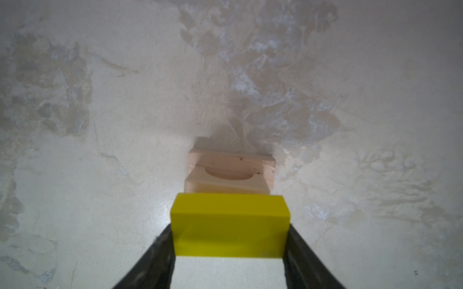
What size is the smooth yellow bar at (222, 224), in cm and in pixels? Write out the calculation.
True size ≈ 5.8 cm
Edges: (171, 224), (288, 226)
Size in pixels = √((288 - 171)² + (226 - 224)²) = 117 px
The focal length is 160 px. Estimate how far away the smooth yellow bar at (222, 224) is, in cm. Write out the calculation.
Distance = focal length · true size / size in pixels = 160 · 5.8 / 117 = 7.9 cm
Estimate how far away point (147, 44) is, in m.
0.141
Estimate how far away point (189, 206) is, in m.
0.082
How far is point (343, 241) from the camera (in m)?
0.163
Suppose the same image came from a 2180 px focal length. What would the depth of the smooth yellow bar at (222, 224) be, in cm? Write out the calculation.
Distance = focal length · true size / size in pixels = 2180 · 5.8 / 117 = 108.1 cm
